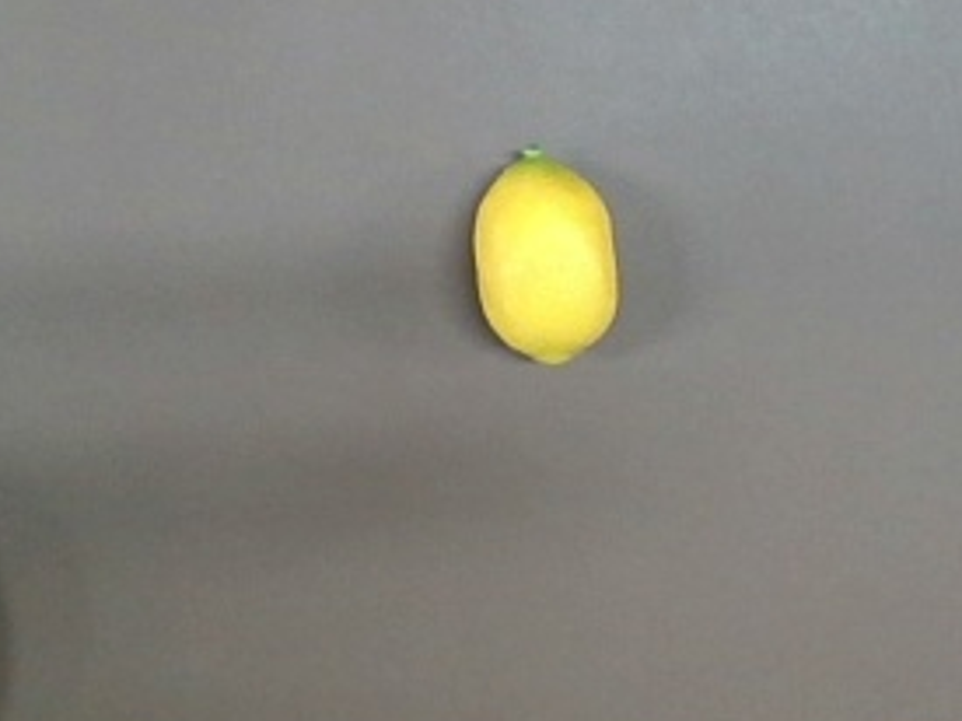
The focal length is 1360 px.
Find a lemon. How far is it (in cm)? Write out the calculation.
Location: (543, 218)
Endpoints: (531, 148), (558, 363)
Apparent span = √((558 - 531)² + (363 - 148)²) = 217 px
True span ≈ 9.3 cm
Depth = focal length × true span / apparent span = 1360 × 9.3 / 217 = 58.3 cm
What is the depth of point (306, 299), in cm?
61.0
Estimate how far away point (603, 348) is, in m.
0.618
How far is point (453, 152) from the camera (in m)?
0.604
